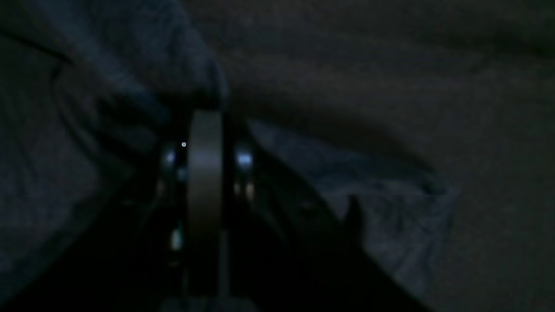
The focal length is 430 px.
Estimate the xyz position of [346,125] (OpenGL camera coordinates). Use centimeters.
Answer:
(2.8, 1.3, -18.8)

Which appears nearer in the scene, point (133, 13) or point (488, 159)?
point (133, 13)

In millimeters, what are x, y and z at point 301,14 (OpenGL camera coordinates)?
(8, 55, -171)

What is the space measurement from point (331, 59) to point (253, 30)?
35mm

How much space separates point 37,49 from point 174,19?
51mm

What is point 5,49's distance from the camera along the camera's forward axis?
14.2cm

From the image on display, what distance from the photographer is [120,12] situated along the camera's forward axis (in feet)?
0.436

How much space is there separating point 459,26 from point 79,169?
16.7 cm

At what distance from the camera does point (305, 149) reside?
0.598ft

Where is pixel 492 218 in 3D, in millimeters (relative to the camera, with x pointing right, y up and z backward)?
(103, -31, -224)

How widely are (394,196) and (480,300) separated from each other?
0.301 ft

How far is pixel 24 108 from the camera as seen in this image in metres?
0.148

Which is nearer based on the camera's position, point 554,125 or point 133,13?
point 133,13

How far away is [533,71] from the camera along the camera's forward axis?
0.688 feet

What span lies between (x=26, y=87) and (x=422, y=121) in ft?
0.538

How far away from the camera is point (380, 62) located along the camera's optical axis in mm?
186

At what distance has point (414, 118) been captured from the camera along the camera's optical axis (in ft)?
0.647

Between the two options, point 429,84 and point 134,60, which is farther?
point 429,84

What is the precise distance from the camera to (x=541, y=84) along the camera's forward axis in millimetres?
213

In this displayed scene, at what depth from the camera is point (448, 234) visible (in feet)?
0.710

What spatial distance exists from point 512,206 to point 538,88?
0.186 ft
